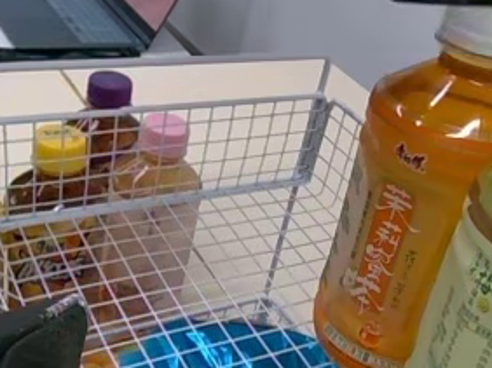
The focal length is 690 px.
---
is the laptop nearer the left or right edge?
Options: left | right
left
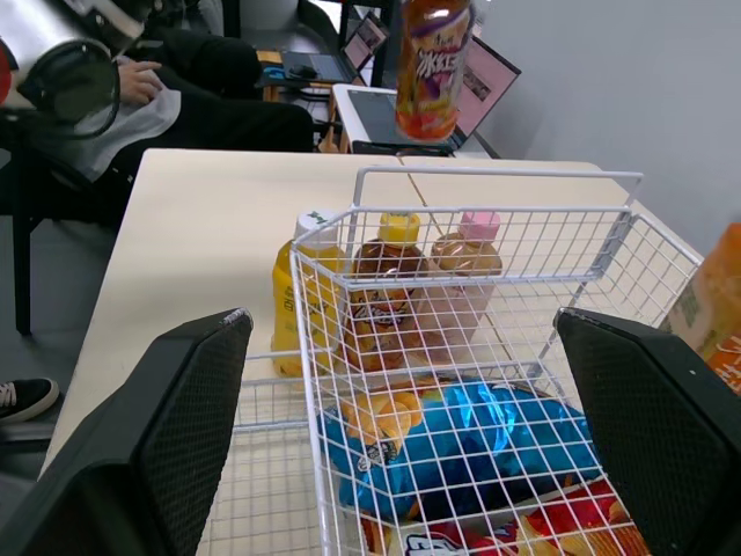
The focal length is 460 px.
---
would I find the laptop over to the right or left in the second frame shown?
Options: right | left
right
